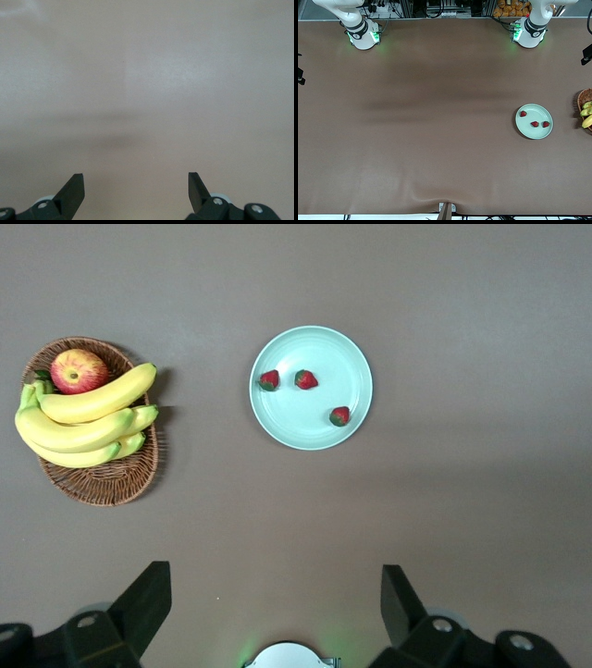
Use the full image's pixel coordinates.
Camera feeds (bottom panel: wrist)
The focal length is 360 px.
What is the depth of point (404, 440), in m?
0.62
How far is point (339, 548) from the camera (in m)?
0.66
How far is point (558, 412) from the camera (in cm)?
61.5
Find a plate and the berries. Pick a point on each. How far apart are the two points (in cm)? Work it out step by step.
Plate: at (276, 422), depth: about 60.6 cm
Berries: at (269, 380), depth: about 57.0 cm
Gap in the image plane: about 6.6 cm
Depth gap = 60.6 - 57.0 = 3.6 cm
Distance = sqrt(gap in the image plane^2 + depth gap^2) = sqrt(6.6^2 + 3.6^2) = 7.5 cm
